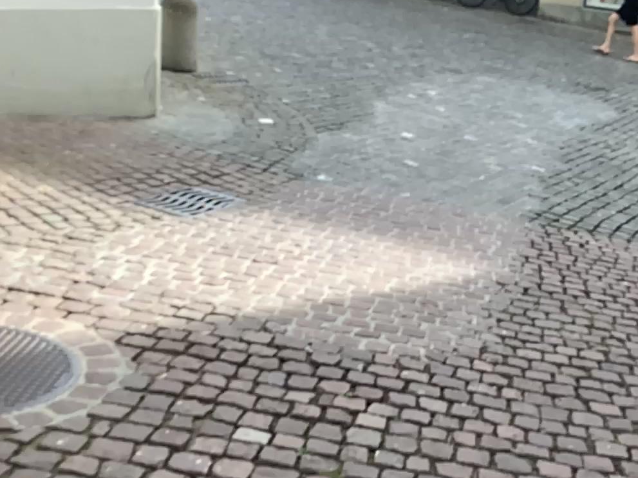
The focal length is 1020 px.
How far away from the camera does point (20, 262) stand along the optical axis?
4.29 meters

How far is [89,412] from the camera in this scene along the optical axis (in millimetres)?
3049

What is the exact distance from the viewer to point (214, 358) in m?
3.52

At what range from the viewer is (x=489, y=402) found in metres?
3.43

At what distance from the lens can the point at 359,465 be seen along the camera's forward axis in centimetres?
289

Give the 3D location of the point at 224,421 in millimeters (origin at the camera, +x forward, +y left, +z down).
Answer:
(3063, 278, 540)

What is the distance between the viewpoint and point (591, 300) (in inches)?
185

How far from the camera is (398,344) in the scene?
3867 millimetres

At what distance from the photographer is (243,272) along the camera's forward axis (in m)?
4.44

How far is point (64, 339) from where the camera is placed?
3.54 m
